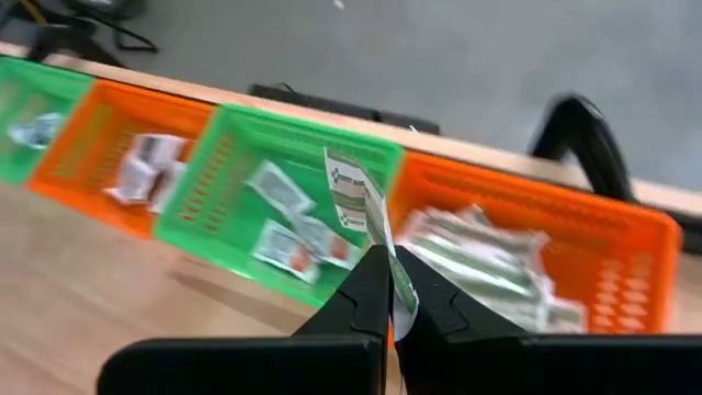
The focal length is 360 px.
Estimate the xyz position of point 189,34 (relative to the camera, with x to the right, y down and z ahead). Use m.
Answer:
(-0.827, -0.800, 1.728)

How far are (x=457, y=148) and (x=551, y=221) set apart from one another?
3.57 inches

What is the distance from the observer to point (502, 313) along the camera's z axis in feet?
0.652

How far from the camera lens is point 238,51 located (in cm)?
160.4

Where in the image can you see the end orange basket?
(548, 247)

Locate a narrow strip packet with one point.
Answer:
(368, 221)

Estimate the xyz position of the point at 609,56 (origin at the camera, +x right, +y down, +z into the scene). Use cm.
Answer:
(84.8, -47.7, 118.7)

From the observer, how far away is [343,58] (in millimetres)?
1450

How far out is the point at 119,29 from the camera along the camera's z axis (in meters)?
1.761

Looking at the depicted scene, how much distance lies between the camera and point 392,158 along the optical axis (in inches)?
9.11

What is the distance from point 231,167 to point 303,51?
136.9 centimetres

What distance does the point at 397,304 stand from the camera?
86 millimetres

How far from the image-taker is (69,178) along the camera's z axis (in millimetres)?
318

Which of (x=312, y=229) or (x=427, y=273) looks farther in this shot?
(x=312, y=229)

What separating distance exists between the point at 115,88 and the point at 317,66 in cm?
123.0

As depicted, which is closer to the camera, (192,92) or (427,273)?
(427,273)

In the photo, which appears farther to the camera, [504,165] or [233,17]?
[233,17]

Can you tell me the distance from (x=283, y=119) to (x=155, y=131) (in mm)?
183

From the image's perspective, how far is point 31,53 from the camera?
1.317 feet
